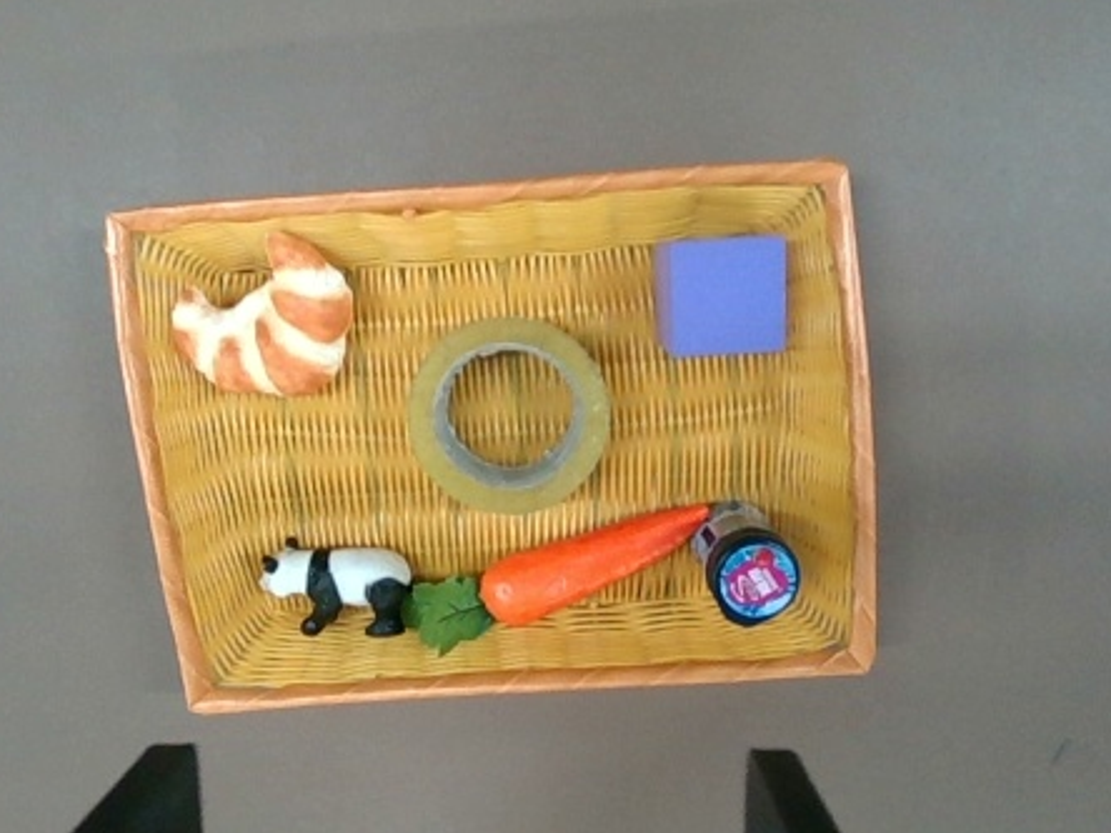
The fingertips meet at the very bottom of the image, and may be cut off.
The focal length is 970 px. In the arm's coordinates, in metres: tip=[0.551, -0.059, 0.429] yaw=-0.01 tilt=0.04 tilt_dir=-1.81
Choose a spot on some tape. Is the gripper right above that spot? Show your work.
Tape: pixel (514, 416)
Spot straight below the gripper: (524, 454)
Offset right in the image ≈ -0.005 m
Offset up in the image ≈ 0.024 m
Image right, in the arm's axes = (cos(yaw), sin(yaw)) = (cos(-0.01), sin(-0.01)) = (1.000, -0.010)
Image up, in the arm's axes = (-sin(yaw), cos(yaw)) = (0.010, 1.000)
Move = offset right × image right + offset up × image up = -0.005 × (1.000, -0.010) + 0.024 × (0.010, 1.000) = (-0.005, 0.024) m
Goal = tip + move = (0.551, -0.059) + (-0.005, 0.024) = (0.546, -0.035) m
Length of the move = √((-0.005)² + 0.024²) = 0.025 m
Lined up (within 0.02 m)? 0.025 ≥ 0.02, so no
